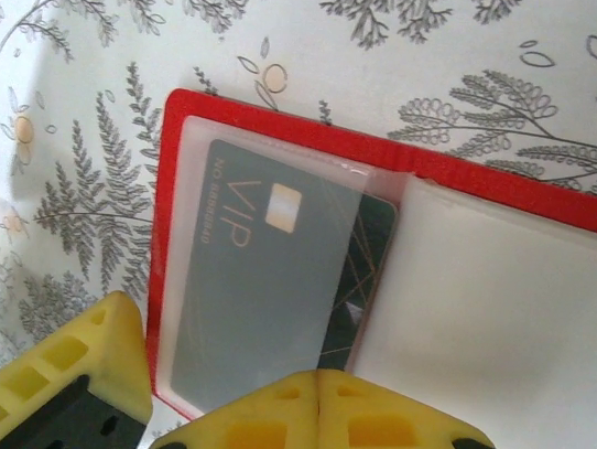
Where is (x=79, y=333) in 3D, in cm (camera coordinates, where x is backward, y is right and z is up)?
(-12.9, -6.5, -3.2)

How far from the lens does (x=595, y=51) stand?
77 millimetres

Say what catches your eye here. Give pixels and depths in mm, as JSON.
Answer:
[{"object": "dark card marked VIP", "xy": [256, 296], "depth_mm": 119}]

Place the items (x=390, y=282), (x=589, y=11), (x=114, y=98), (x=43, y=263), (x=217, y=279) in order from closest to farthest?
(x=589, y=11)
(x=390, y=282)
(x=217, y=279)
(x=114, y=98)
(x=43, y=263)

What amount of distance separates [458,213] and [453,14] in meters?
0.042

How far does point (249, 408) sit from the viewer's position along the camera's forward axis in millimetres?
74

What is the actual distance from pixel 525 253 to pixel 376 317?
3.6cm

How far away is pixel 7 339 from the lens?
221 mm

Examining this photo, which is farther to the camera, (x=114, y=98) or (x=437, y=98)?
(x=114, y=98)

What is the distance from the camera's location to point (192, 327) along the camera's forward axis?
135mm

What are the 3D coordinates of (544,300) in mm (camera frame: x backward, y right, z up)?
(-84, 50, -15)

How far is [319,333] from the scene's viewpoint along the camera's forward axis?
11.1 cm

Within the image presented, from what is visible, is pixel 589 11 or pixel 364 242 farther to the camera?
pixel 364 242

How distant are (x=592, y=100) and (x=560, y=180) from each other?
1.6cm

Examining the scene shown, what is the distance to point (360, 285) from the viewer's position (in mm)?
103

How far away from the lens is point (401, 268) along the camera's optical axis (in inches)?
3.84

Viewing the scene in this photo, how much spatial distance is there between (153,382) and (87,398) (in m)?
0.039

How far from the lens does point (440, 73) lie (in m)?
0.092
